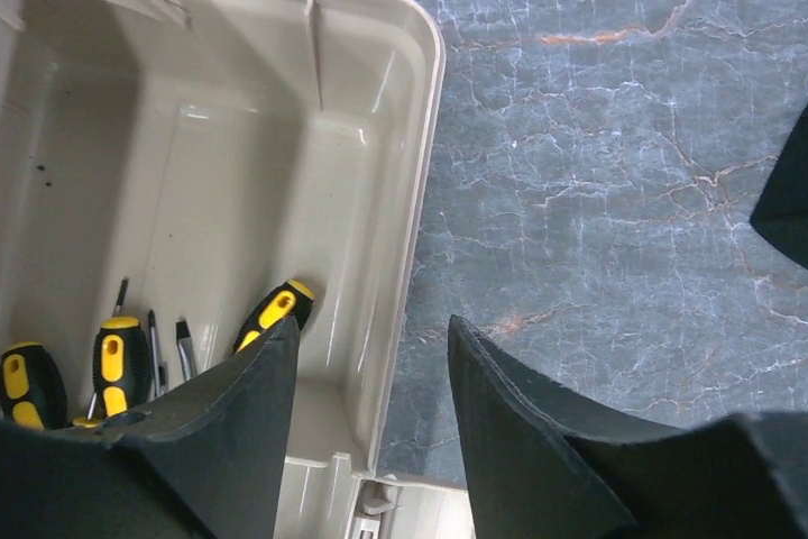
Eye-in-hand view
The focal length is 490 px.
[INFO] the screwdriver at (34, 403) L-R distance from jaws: left: 169 millimetres
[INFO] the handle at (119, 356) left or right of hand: left
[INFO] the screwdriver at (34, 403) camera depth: 239 millimetres
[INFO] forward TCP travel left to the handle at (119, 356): 39 millimetres
